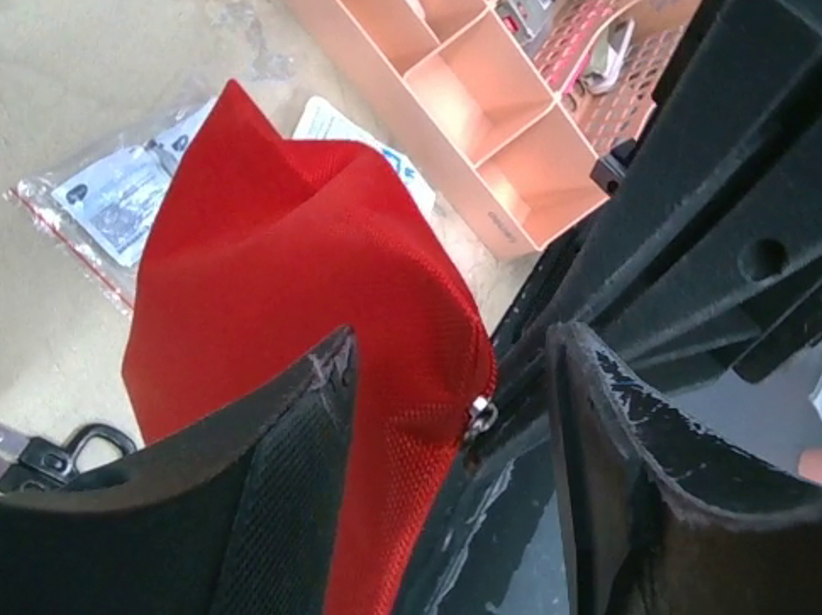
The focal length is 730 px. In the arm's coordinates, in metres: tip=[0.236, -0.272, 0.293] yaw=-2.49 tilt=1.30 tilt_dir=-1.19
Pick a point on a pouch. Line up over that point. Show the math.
Pouch: pixel (283, 260)
Where the gripper would land: (423, 347)
Error right in the image ~ -0.013 m
Error up in the image ~ 0.025 m
Image right, in the arm's axes = (cos(yaw), sin(yaw)) = (cos(-2.49), sin(-2.49)) = (-0.795, -0.606)
Image up, in the arm's axes = (-sin(yaw), cos(yaw)) = (0.606, -0.795)
Move = error right * image right + error up * image up = -0.013 * (-0.795, -0.606) + 0.025 * (0.606, -0.795) = (0.025, -0.012) m
Target = tip + move = (0.236, -0.272) + (0.025, -0.012) = (0.261, -0.284) m
Length of the move = sqrt(0.025**2 + (-0.012)**2) = 0.028 m
Lined up before the move (within 0.02 m)? 0.028 >= 0.02, so no
